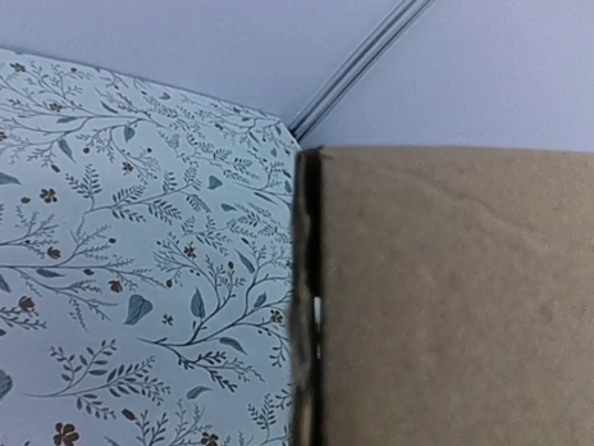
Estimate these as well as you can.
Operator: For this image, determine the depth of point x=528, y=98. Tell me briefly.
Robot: From the lens, point x=528, y=98 is about 60.5 cm away.
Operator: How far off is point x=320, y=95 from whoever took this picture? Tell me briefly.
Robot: Seen from the camera, point x=320, y=95 lies at a depth of 81.6 cm.
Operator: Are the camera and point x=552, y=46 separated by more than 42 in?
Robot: no
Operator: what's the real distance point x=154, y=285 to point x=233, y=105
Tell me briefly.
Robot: The 3D distance between point x=154, y=285 and point x=233, y=105 comes to 43.6 cm.
